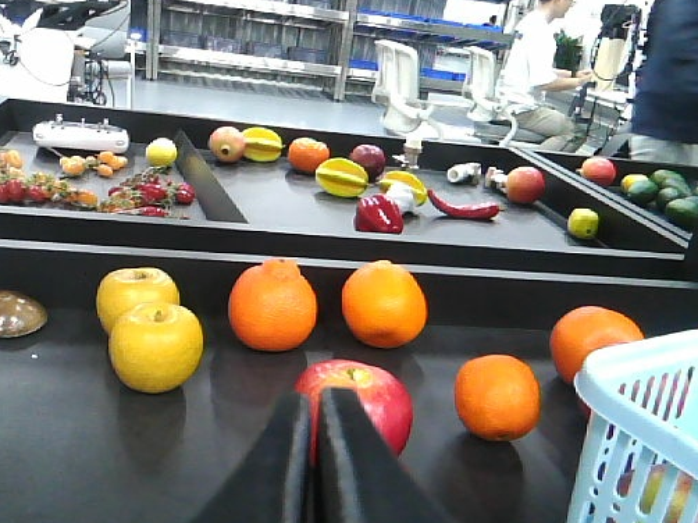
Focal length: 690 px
**Laying a cloth over one half of the frame, left or right, which half leaves the bright pink-red apple at x=523, y=188 covered?**
Right.

**If a strip of tape covers one side edge of the picture far enough to hide the orange at x=384, y=303 but not the bright pink-red apple at x=523, y=188, which edge is it on: right or left?**
Left.

**If a scanner read this picture from top to bottom, which of the bright pink-red apple at x=523, y=188 or the orange at x=384, y=303 would get scanned first?**
The bright pink-red apple.

